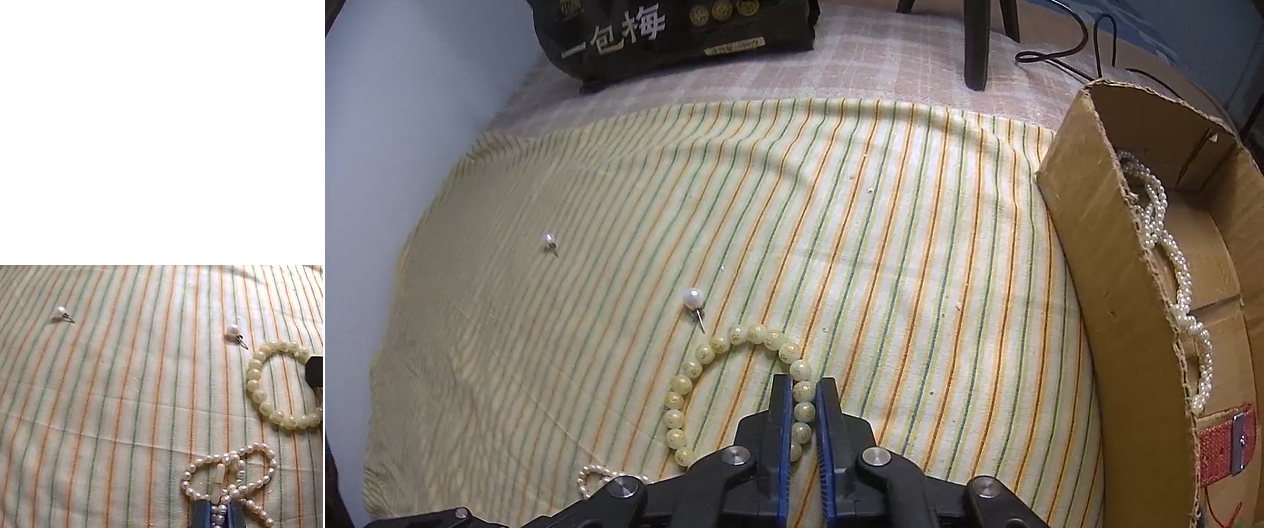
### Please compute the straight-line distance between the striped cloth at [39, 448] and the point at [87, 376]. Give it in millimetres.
47 mm

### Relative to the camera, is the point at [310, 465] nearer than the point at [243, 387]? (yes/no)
yes

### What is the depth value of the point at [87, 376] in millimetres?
149 mm

